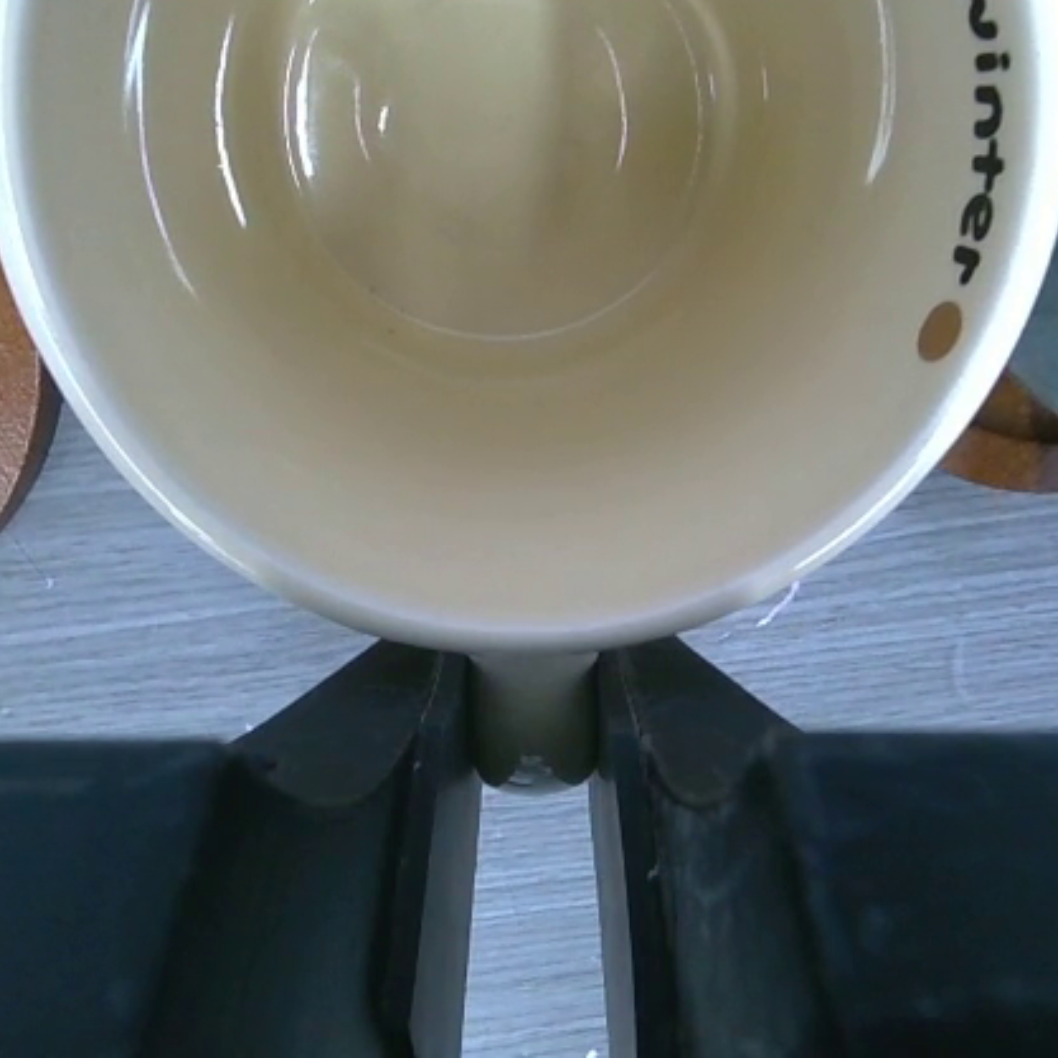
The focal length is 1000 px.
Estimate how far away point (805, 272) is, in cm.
11.0
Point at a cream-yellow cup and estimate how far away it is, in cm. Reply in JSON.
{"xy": [526, 234], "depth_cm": 14.3}
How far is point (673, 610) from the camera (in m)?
0.088
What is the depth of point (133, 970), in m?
0.031
